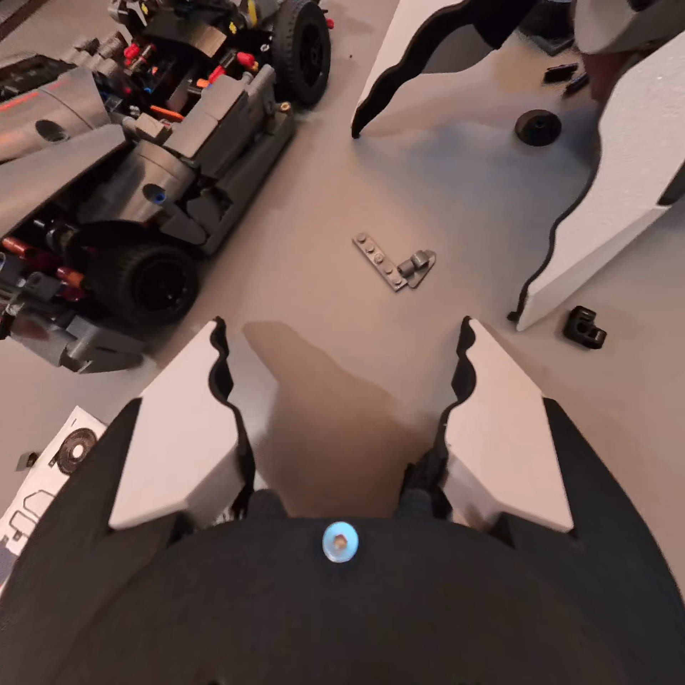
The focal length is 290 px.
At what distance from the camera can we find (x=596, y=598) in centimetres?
4.6

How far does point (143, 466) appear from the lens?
0.065 metres

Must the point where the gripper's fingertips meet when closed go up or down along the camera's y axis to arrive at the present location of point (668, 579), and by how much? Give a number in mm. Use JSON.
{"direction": "down", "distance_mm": 55}

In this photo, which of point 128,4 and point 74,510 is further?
point 128,4

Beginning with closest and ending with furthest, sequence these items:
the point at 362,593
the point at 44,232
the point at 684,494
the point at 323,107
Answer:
the point at 362,593 → the point at 684,494 → the point at 44,232 → the point at 323,107

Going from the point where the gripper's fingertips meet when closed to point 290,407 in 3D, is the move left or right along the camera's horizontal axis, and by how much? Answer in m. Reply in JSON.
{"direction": "left", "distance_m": 0.027}

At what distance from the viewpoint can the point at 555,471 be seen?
6.4cm

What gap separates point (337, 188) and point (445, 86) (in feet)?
0.318

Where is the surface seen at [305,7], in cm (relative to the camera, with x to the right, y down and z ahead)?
(-2.0, -17.7, 15.2)

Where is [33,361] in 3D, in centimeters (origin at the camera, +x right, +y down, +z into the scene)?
(-18.2, 1.1, 16.9)

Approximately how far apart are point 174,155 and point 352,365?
12.8 cm

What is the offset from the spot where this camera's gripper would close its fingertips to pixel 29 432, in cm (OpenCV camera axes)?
(-17.4, 6.5, 0.8)

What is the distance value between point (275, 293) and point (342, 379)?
62 mm

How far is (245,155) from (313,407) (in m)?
0.145

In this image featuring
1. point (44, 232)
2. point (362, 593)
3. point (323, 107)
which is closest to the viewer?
point (362, 593)

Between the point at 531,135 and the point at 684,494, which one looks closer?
the point at 684,494

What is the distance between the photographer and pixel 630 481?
0.403 ft

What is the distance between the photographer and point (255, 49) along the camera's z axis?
16.6cm

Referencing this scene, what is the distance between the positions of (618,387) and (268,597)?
165 millimetres

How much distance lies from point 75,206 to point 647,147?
0.205 metres

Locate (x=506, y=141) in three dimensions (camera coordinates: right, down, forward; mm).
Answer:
(95, -117, 168)

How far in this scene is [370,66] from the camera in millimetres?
192

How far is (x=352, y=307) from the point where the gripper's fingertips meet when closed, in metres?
0.007

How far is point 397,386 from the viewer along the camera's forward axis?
143 millimetres

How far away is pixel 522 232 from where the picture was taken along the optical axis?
15.4 cm

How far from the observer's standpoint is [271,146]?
170 millimetres

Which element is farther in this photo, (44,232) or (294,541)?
(44,232)
